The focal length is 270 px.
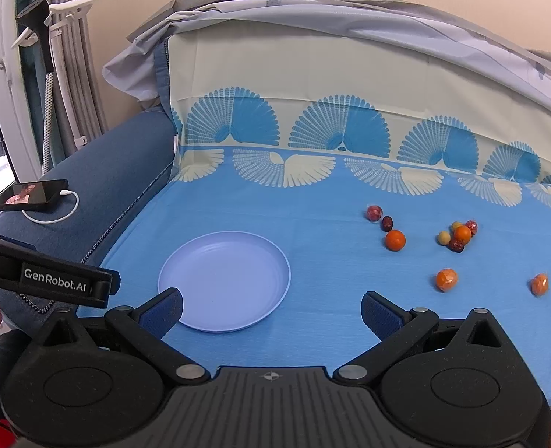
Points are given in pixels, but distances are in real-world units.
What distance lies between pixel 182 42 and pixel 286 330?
764 mm

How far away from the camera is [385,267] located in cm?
42.6

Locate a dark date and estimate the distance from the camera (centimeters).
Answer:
(387,223), 49.5 centimeters

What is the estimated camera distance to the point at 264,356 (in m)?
0.315

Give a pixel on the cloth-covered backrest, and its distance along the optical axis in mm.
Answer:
[311, 101], 667 mm

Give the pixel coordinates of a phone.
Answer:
[31, 200]

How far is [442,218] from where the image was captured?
518 mm

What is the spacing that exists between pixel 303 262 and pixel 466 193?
0.491 meters

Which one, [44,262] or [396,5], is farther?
[396,5]

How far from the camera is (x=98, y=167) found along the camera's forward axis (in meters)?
0.463

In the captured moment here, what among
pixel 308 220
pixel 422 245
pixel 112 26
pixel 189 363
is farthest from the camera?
pixel 112 26

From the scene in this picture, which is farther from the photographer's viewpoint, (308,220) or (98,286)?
(308,220)

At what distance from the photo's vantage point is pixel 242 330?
0.345 m

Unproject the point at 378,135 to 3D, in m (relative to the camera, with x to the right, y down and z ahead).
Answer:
(0.278, -0.239, 0.681)

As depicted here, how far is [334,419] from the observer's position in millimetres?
42

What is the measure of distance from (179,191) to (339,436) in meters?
0.660

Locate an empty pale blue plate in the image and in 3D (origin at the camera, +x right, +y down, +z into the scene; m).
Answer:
(225, 282), at (-0.077, 0.089, 0.409)

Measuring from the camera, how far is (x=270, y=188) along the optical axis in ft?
2.085

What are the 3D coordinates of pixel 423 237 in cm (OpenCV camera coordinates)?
(28.6, 2.5, 47.9)

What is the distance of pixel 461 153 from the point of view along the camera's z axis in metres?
0.654

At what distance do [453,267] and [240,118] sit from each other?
62.0cm
